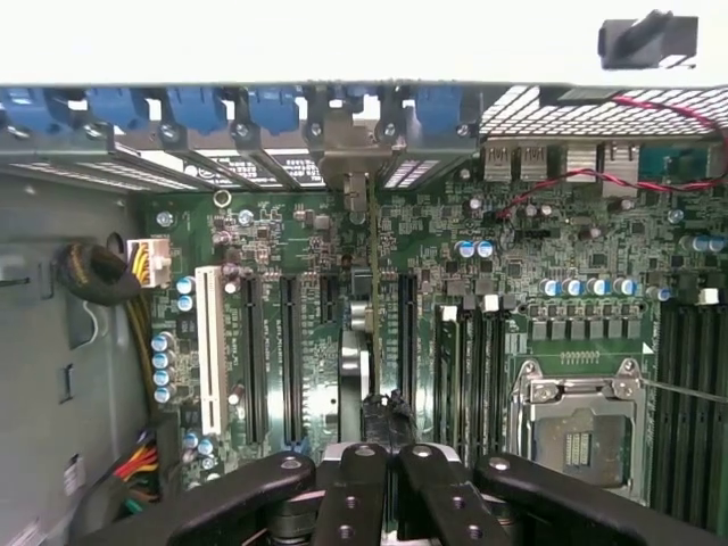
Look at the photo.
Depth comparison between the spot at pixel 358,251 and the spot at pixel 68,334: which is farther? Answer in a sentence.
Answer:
The spot at pixel 358,251 is more distant.
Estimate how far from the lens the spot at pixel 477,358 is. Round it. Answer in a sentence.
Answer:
Its depth is about 24 cm.
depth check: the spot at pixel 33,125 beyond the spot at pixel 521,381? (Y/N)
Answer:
N
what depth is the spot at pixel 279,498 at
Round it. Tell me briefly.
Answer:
9 cm from the camera.
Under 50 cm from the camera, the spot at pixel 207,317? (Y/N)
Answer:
Y
